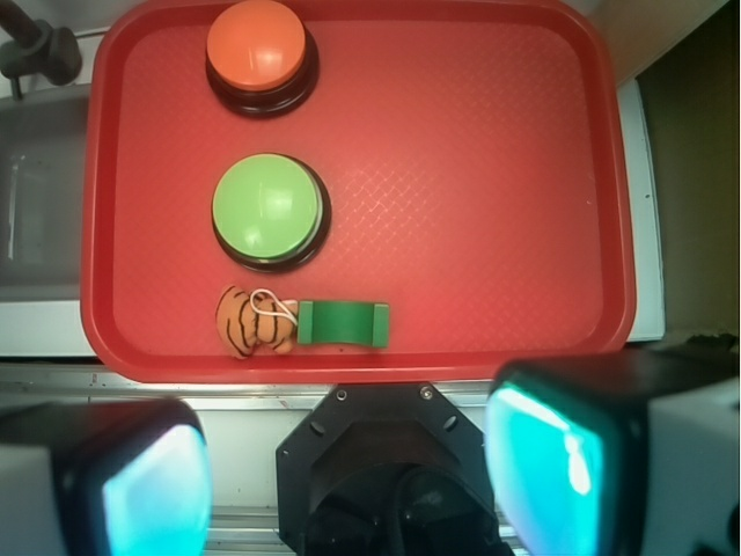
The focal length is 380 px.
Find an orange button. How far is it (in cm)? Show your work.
Position in the image: (256, 45)
Edge pixels: (207, 45), (305, 45)
Size in pixels = 305 - 207 = 98 px
Physical size ≈ 7.0 cm
Depth = focal length · physical size / size in pixels = 380 · 7.0 / 98 = 27.1 cm
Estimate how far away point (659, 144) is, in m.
0.296
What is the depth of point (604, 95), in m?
0.292
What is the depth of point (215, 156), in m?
0.289
